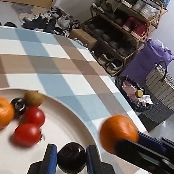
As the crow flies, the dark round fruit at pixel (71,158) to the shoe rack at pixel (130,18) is 183 cm.
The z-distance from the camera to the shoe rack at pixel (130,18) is 153 cm.
